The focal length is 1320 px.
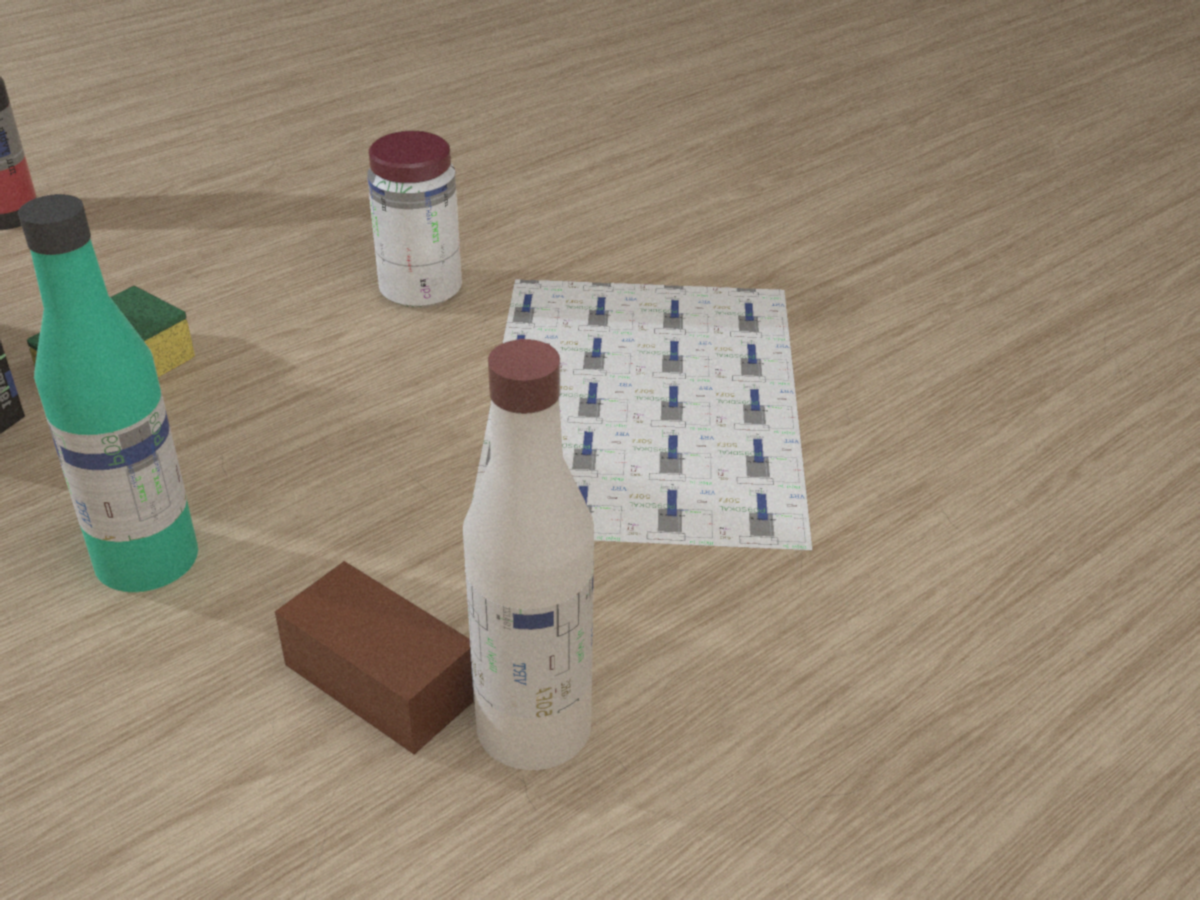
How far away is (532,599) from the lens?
592mm

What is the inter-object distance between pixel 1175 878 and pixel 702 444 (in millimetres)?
384

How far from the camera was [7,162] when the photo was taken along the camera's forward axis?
3.471 ft

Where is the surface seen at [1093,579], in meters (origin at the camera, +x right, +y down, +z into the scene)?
(0.292, 0.076, 0.781)

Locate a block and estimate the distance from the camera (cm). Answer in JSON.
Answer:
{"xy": [378, 655], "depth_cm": 67.1}

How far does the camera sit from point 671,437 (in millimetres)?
882

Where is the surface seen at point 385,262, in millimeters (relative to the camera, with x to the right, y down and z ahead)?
(-159, -139, 980)

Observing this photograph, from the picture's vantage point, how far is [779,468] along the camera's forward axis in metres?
0.858

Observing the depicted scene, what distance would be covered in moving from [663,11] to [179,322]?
78.8cm

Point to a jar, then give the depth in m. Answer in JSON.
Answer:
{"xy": [414, 218], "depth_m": 0.948}

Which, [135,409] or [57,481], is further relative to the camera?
[57,481]

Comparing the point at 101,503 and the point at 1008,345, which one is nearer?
the point at 101,503

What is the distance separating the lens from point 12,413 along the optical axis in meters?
0.878

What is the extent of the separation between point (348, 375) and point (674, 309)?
25.1 centimetres

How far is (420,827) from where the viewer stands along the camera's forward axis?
64.0 centimetres

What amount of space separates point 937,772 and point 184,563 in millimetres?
436

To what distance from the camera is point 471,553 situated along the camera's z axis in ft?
1.943

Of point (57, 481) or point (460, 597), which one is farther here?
point (57, 481)

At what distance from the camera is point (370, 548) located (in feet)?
2.604
